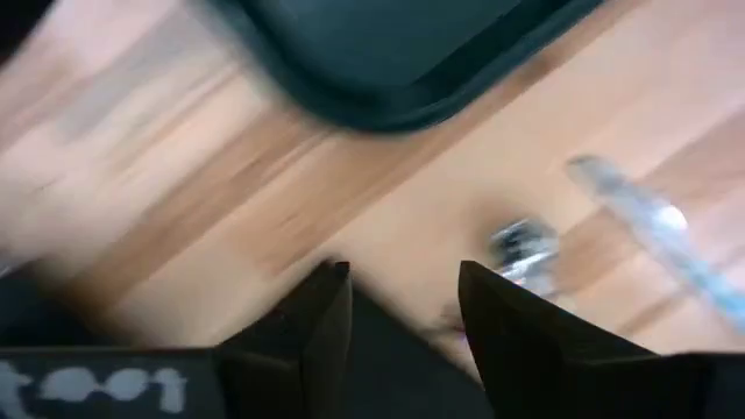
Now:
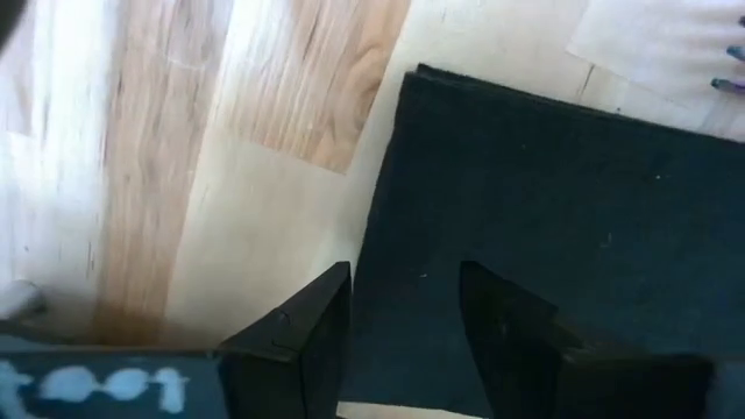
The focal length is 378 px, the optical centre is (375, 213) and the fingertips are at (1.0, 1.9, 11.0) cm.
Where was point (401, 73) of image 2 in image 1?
[320, 256]
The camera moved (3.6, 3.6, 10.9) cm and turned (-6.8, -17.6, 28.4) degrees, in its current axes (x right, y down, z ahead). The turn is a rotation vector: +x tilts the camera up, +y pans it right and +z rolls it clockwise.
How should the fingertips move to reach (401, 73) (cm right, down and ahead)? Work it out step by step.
In image 1: (320, 256)
Lens distortion: small
Without the rotation = (320, 256) rotated by (6.8, 17.6, -28.4) degrees = (449, 205)
Parallax in y = 205 - 73 = 132 px
Pixels from centre = 205 - 213 = -8 px
Depth = (focal length · move down - pixels from centre · move ahead) / parallax = (378 · 3.6 - (-8) · 10.9) / 132 = (1360.8 - (-87.2)) / 132 = 1448 / 132 = 11.0 cm
Right of the camera = (x - centre x) · depth / focal length = (401 - 375) · 11.0 / 378 = 0.8 cm
Down from the camera = (y - centre y) · depth / focal length = (73 - 213) · 11.0 / 378 = -4.1 cm
From the fingertips = (right, down, depth) - fingertips = (0.8, -4.1, 11.0) - (1.0, 1.9, 11.0) = (-0.2, -6.0, 0.0) cm
Would closing now pinch that exact spot? no
